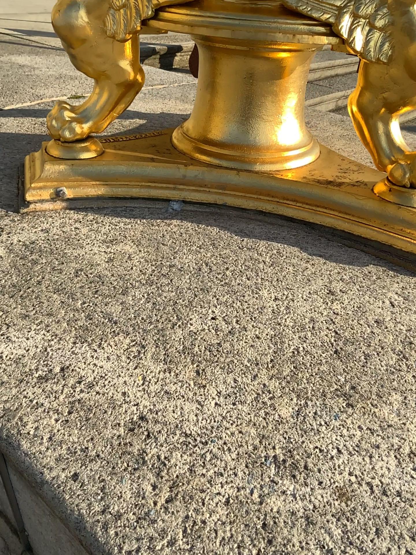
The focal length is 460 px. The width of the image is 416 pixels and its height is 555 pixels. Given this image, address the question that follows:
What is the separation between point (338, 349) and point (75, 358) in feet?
1.06

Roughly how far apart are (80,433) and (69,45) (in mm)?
642

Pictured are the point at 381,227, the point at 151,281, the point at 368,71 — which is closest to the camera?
the point at 151,281

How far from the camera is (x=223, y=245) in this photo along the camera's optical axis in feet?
2.55

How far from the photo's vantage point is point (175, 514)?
404 millimetres

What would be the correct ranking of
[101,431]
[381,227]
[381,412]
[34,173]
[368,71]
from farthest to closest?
1. [34,173]
2. [381,227]
3. [368,71]
4. [381,412]
5. [101,431]

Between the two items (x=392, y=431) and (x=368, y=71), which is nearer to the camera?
(x=392, y=431)

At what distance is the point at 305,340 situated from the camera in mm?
596

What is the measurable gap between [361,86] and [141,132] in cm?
57

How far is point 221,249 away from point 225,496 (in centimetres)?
42

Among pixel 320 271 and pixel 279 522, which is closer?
pixel 279 522

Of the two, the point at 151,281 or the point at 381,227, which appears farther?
the point at 381,227

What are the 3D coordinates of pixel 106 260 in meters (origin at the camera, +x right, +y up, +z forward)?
(-0.16, 0.02, 0.72)

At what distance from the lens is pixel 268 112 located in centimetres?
88

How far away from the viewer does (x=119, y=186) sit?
87 centimetres

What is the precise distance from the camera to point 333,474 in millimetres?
440

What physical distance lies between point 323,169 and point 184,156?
274mm

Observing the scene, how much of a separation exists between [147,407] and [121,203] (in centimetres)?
48

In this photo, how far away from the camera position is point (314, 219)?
83cm

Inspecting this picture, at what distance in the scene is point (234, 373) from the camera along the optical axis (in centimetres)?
54

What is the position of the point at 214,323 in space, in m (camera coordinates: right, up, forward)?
(0.01, -0.07, 0.61)

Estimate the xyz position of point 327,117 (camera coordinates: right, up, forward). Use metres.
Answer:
(0.37, 0.48, 1.44)

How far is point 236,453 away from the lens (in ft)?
1.49
